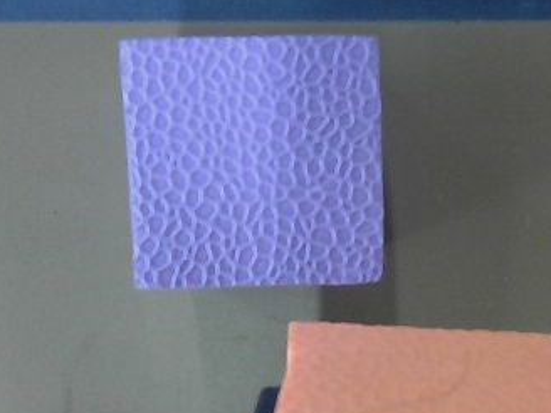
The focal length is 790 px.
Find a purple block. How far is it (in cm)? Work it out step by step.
Location: (254, 135)
Opposite edges: (129, 164), (380, 157)
Apparent span = sqrt((380 - 129)^2 + (164 - 157)^2) = 251 px
Physical span ≈ 5.6 cm
Distance = focal length * physical span / apparent span = 790 * 5.6 / 251 = 17.6 cm
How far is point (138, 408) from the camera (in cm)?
24.7
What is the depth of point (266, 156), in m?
0.177
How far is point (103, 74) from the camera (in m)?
0.235
